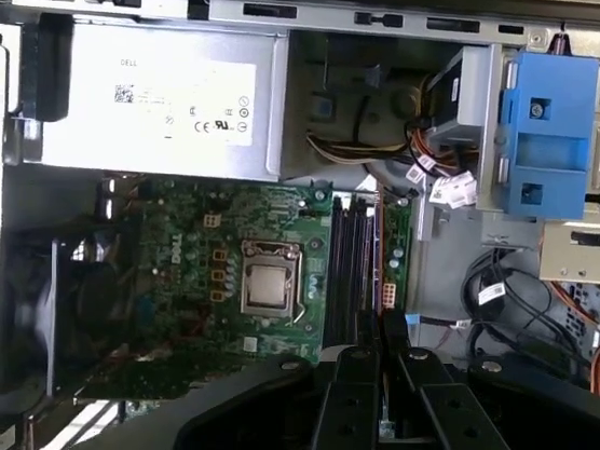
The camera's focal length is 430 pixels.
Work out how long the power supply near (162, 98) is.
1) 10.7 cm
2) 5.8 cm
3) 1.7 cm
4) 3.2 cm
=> 1
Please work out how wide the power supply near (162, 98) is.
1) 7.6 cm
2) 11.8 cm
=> 1
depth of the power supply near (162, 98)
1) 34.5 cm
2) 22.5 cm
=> 2
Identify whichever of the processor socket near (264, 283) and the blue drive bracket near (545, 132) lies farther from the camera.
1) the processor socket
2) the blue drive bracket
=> 1
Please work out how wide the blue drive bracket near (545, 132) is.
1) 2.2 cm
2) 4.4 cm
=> 2
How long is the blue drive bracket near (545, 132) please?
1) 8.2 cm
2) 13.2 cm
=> 1
